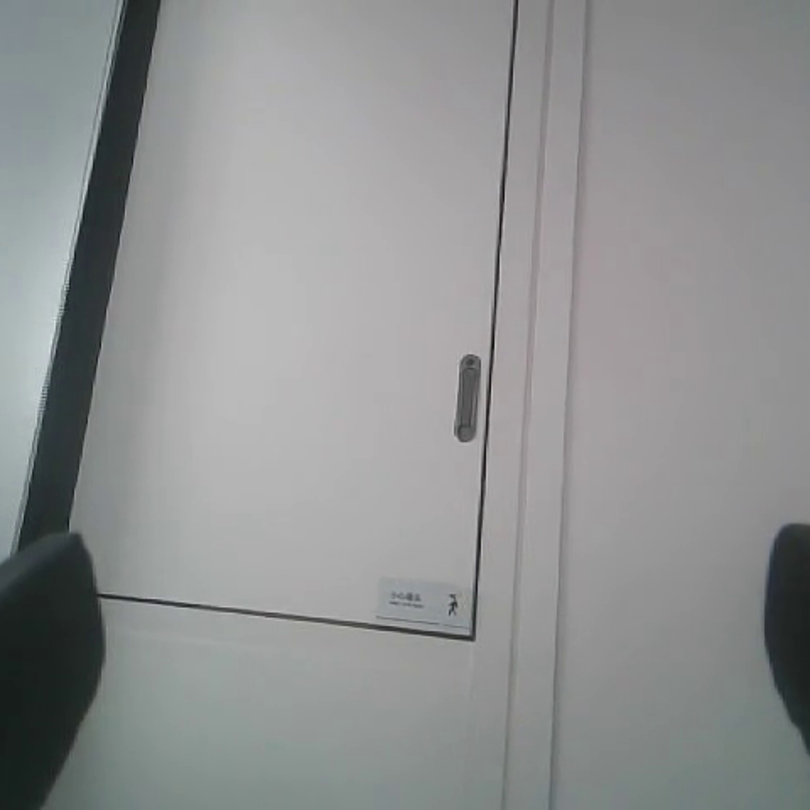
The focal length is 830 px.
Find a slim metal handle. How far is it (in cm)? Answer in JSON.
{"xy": [464, 399], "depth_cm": 134.0}
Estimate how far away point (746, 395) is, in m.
1.246
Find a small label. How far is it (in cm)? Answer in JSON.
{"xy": [422, 598], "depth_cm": 126.7}
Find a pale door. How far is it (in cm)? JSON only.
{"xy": [307, 253], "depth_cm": 147.3}
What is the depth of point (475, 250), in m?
1.411
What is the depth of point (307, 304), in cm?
144.7
